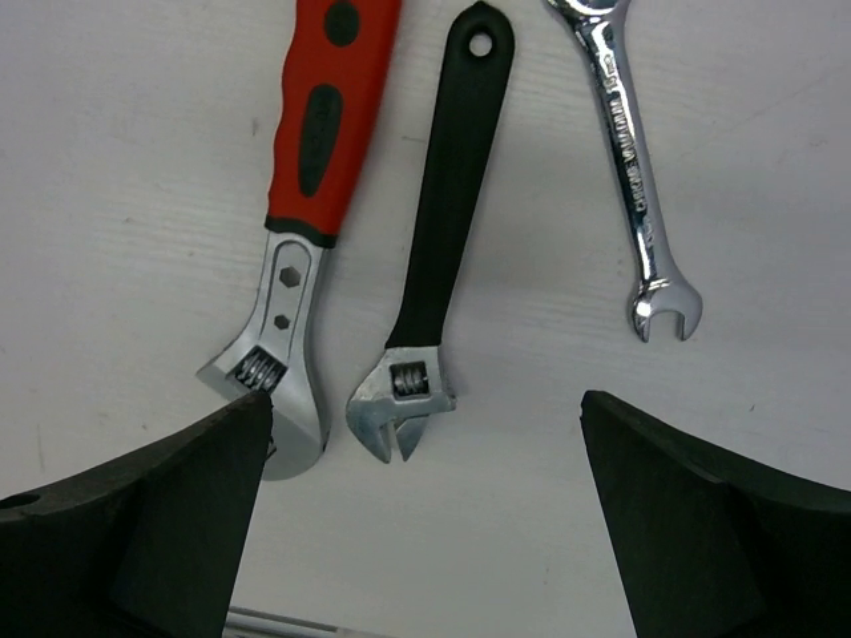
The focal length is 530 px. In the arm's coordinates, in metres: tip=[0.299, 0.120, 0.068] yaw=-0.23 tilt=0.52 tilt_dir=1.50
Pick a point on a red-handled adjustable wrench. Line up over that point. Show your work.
Red-handled adjustable wrench: pixel (338, 59)
Where the gripper would land: (442, 320)
Error right in the picture ≈ -0.034 m
Error up in the picture ≈ 0.099 m
Picture right, in the arm's axes = (cos(yaw), sin(yaw)) = (cos(-0.23), sin(-0.23)) = (0.974, -0.228)
Picture up, in the arm's axes = (-sin(yaw), cos(yaw)) = (0.228, 0.974)
Move = error right × picture right + error up × picture up = -0.034 × (0.974, -0.228) + 0.099 × (0.228, 0.974) = (-0.011, 0.104) m
Goal = tip + move = (0.299, 0.120) + (-0.011, 0.104) = (0.288, 0.224) m
Distance to move = √((-0.011)² + 0.104²) = 0.105 m
Already lined up (within 0.02 m)? 0.105 ≥ 0.02, so no
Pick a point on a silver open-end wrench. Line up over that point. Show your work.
Silver open-end wrench: pixel (599, 20)
Where the gripper would land: (442, 320)
Error right in the picture ≈ 0.055 m
Error up in the picture ≈ 0.111 m
Picture right, in the arm's axes = (cos(yaw), sin(yaw)) = (cos(-0.23), sin(-0.23)) = (0.974, -0.228)
Picture up, in the arm's axes = (-sin(yaw), cos(yaw)) = (0.228, 0.974)
Move = error right × picture right + error up × picture up = 0.055 × (0.974, -0.228) + 0.111 × (0.228, 0.974) = (0.079, 0.096) m
Goal = tip + move = (0.299, 0.120) + (0.079, 0.096) = (0.378, 0.216) m
Distance to move = √(0.079² + 0.096²) = 0.124 m
Already lined up (within 0.02 m)? 0.124 ≥ 0.02, so no
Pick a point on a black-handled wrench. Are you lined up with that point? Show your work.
Black-handled wrench: pixel (406, 388)
Where the gripper would land: (442, 320)
Error right in the picture ≈ -0.015 m
Error up in the picture ≈ -0.031 m
Picture right, in the arm's axes = (cos(yaw), sin(yaw)) = (cos(-0.23), sin(-0.23)) = (0.974, -0.228)
Picture up, in the arm's axes = (-sin(yaw), cos(yaw)) = (0.228, 0.974)
Move = error right × picture right + error up × picture up = -0.015 × (0.974, -0.228) + (-0.031) × (0.228, 0.974) = (-0.022, -0.027) m
Goal = tip + move = (0.299, 0.120) + (-0.022, -0.027) = (0.277, 0.093) m
Distance to move = √((-0.022)² + (-0.027)²) = 0.035 m
Lined up (within 0.02 m)? 0.035 ≥ 0.02, so no
